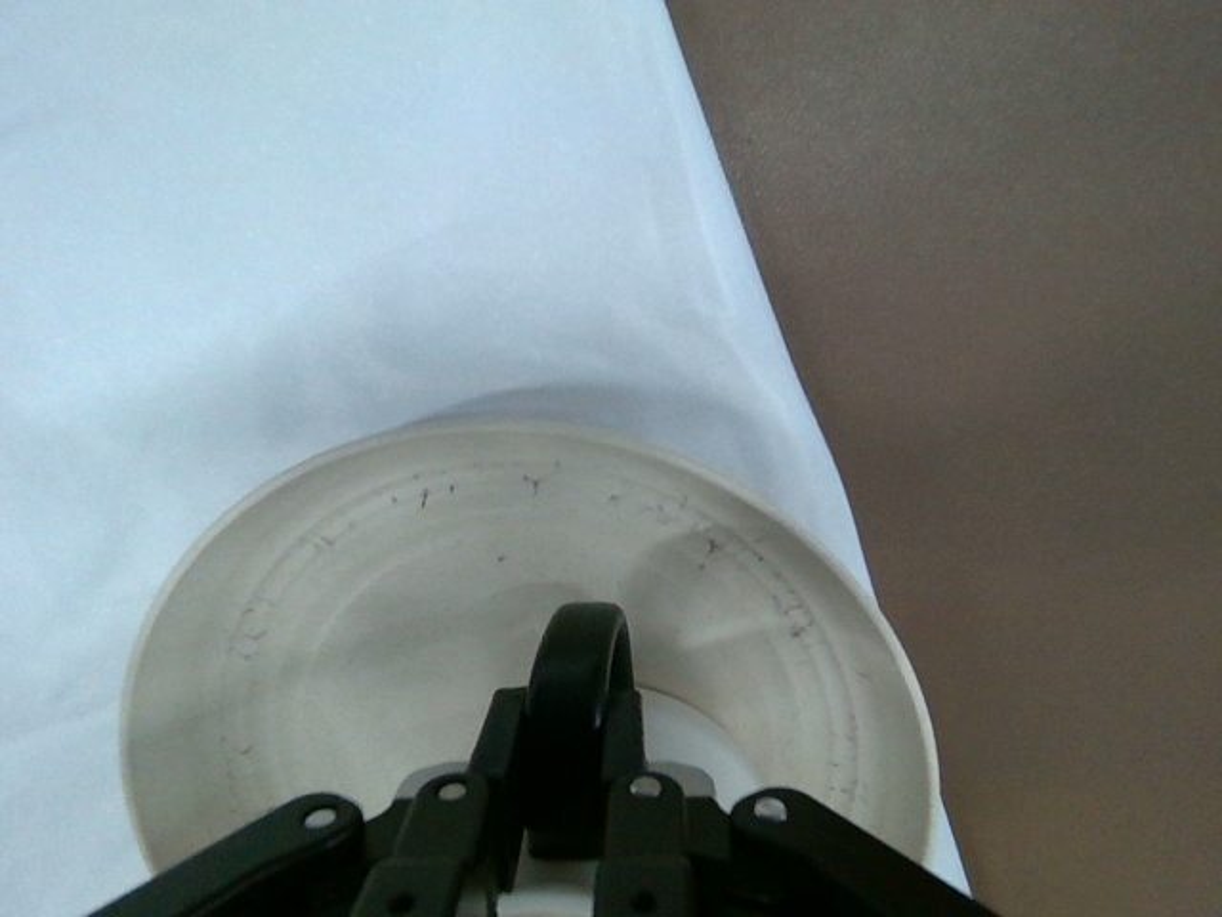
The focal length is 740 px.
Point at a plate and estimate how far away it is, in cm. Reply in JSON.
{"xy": [329, 644], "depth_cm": 22.3}
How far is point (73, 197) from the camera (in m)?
0.20
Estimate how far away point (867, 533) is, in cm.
21.7
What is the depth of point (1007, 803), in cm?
23.9
